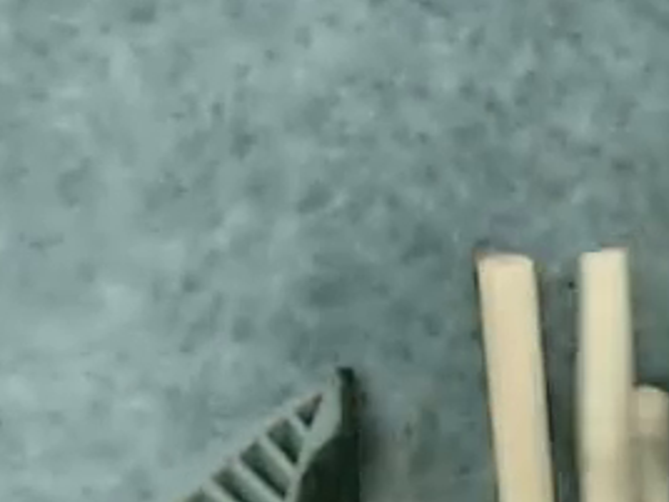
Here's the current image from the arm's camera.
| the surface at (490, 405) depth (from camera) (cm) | 12.8 |
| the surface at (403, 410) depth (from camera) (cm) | 12.9 |
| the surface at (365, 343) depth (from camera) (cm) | 12.8 |
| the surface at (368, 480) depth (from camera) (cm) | 13.1 |
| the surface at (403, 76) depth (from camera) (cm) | 12.2 |
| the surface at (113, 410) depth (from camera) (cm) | 12.9 |
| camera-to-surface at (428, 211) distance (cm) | 12.5 |
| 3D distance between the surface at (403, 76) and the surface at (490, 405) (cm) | 3.8 |
